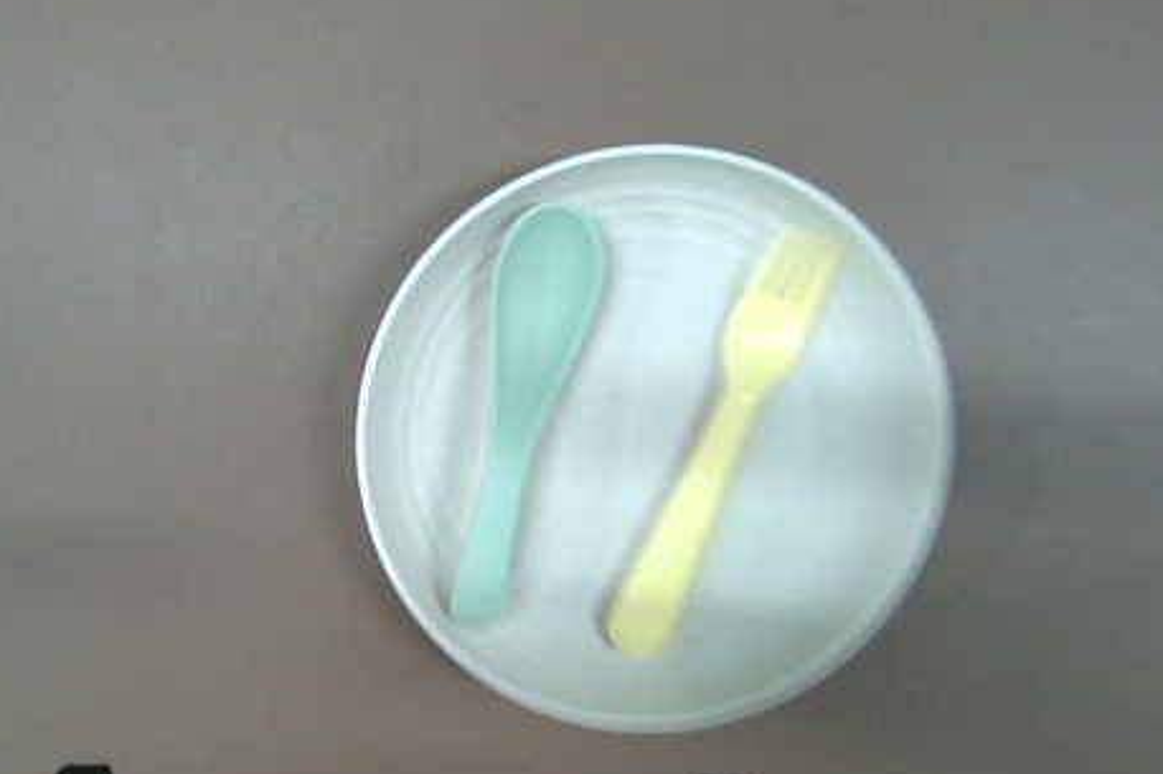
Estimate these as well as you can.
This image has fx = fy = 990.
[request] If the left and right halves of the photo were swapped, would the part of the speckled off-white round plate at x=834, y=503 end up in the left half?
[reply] yes
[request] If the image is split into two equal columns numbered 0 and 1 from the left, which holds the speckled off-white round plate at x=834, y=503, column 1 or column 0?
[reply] column 1
